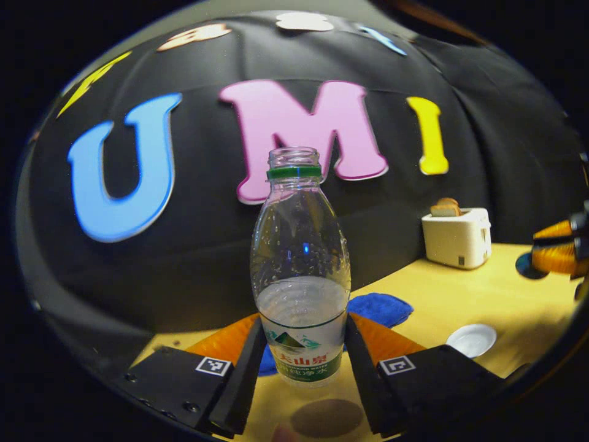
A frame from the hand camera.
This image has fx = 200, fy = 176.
Query: Please identify which of the surface at column 315, row 293 and the surface at column 419, row 207 is nearest the camera. Reply in plain English.
Result: The surface at column 315, row 293, by the look of it.
Query: what depth is the surface at column 218, row 115 at
Tell me briefly.
Result: Close to 33.1 centimeters.
Query: So how far is the surface at column 220, row 277 from the surface at column 382, row 279? Tell me briefly.
Result: Somewhere around 43.5 centimeters.
Query: Tell me if the surface at column 220, row 277 is nearer to the camera than 20 centimeters.
Result: No
Query: Work out how far the surface at column 419, row 207 is from the surface at column 315, row 293. Tell me briefly.
Result: Just about 55.5 centimeters.
